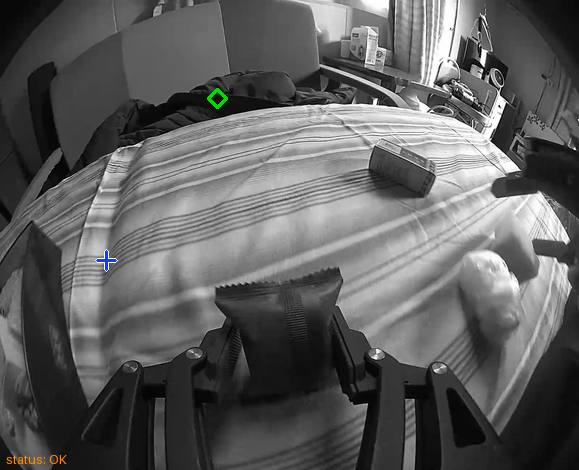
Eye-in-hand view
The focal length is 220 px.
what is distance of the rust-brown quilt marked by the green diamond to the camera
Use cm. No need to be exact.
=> Approx. 34 centimetres.
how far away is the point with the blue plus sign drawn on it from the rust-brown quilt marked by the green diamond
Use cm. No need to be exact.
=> Approx. 37 centimetres.
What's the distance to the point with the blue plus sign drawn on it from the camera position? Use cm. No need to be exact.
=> Approx. 15 centimetres.
